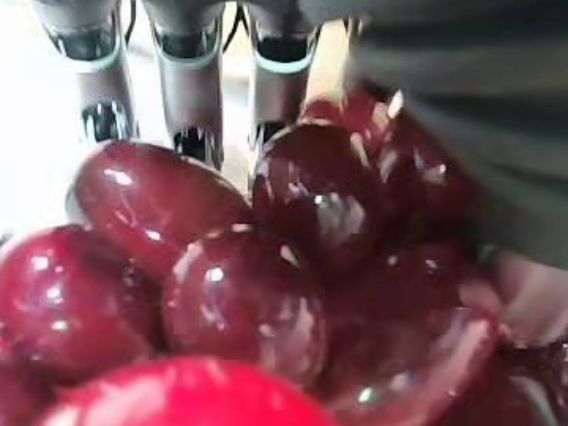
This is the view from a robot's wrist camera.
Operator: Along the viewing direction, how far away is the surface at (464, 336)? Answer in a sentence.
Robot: The surface at (464, 336) sits 3.1 in from the camera.
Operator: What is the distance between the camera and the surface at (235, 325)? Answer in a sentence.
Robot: The surface at (235, 325) has a depth from the camera of 2.8 in.
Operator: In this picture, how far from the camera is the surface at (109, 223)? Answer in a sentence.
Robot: Along the camera's viewing axis, the surface at (109, 223) is 3.4 in out.
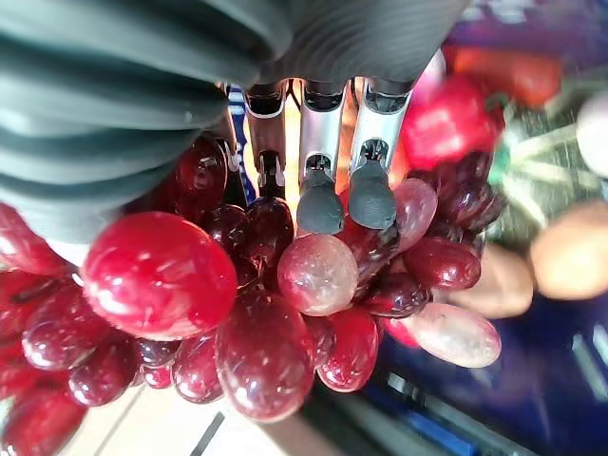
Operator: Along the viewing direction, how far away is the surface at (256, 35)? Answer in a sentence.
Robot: The surface at (256, 35) sits 2.0 in from the camera.
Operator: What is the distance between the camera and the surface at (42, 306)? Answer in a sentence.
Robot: The surface at (42, 306) has a depth from the camera of 3.4 in.
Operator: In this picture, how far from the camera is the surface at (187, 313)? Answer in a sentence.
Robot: Along the camera's viewing axis, the surface at (187, 313) is 2.6 in out.
